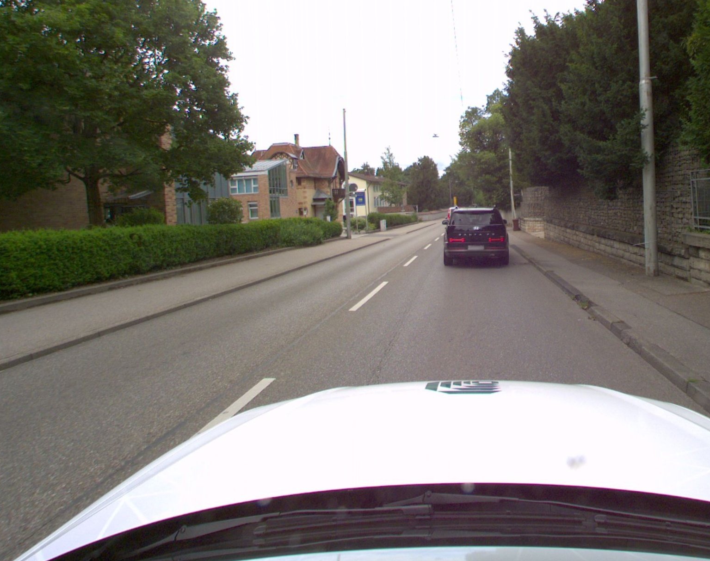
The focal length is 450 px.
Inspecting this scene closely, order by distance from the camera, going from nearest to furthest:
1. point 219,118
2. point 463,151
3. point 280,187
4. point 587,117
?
point 587,117, point 219,118, point 463,151, point 280,187

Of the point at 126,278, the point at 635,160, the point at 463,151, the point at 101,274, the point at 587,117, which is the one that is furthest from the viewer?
the point at 463,151

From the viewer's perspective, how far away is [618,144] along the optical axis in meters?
8.02

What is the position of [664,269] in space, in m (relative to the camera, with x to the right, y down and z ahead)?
(6.06, -0.13, 7.81)

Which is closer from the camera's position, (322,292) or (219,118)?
(322,292)

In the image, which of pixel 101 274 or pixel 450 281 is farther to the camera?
pixel 101 274

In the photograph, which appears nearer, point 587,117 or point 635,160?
point 635,160

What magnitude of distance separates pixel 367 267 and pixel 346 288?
4098 millimetres

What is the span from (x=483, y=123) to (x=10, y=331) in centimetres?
3988

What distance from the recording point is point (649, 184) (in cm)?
753

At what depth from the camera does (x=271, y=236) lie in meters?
21.8

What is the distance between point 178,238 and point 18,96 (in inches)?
272

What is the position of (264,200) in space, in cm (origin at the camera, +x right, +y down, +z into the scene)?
(-817, -762, 4495)

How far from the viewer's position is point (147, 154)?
1539 centimetres

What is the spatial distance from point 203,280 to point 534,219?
20944 millimetres

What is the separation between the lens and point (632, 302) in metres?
6.04

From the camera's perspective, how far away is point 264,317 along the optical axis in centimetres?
764

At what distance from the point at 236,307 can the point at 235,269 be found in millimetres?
6681

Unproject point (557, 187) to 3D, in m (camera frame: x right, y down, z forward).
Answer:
(9.32, -4.15, 18.93)

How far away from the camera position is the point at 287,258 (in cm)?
1857

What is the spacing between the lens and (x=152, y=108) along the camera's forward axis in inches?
626

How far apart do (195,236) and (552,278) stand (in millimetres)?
11545

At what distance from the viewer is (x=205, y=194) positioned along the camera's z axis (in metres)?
16.9
